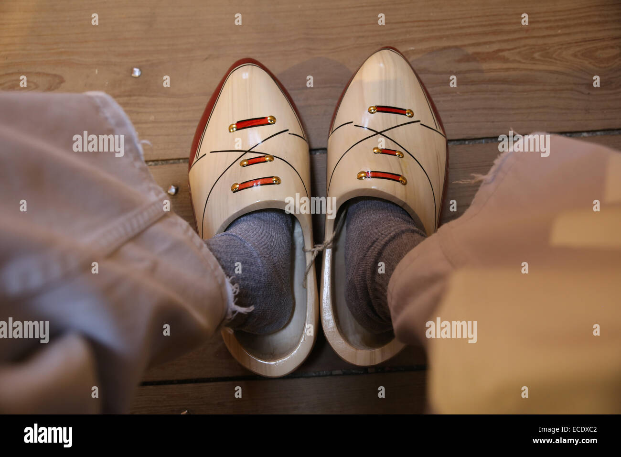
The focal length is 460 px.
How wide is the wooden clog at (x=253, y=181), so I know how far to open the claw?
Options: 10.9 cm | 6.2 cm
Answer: 10.9 cm
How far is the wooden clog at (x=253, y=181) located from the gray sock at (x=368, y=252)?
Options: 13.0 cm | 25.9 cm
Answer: 13.0 cm
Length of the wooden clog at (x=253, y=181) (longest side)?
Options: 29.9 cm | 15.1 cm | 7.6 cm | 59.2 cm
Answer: 29.9 cm
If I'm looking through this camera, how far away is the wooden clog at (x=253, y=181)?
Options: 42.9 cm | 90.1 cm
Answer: 42.9 cm
